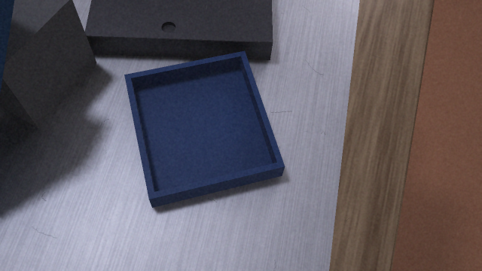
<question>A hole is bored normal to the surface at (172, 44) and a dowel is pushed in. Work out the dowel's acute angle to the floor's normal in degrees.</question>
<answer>90 deg.</answer>
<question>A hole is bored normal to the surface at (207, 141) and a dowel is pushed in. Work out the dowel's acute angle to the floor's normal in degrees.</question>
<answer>0 deg.</answer>
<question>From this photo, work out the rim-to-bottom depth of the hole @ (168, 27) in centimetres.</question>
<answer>0.4 cm.</answer>
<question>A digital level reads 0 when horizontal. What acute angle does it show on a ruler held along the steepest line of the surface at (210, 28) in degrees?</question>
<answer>0 deg.</answer>
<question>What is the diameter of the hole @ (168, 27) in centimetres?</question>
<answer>1.2 cm.</answer>
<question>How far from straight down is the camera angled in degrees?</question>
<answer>28 deg.</answer>
